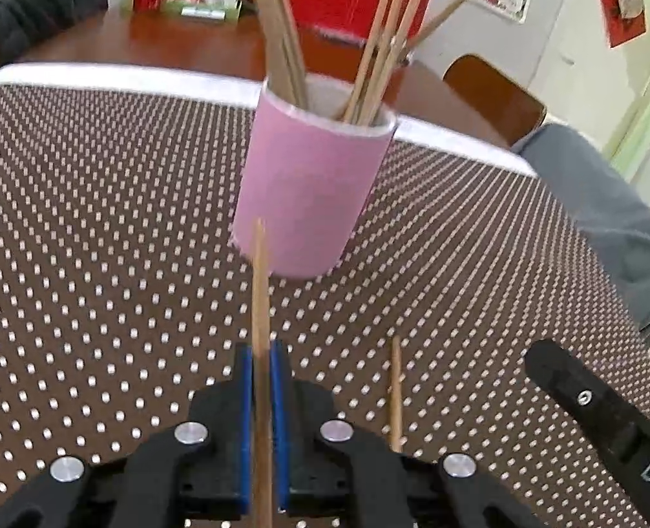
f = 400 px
- Which sits further from the lens, the spot at pixel (103,483) or the spot at pixel (64,133)?
= spot at pixel (64,133)
- For this image, determine the depth of the spot at pixel (29,347). Use cm. Just the number.
= 14.8
- Which one is closer up, the spot at pixel (417,401) or the spot at pixel (3,440)?
= spot at pixel (3,440)
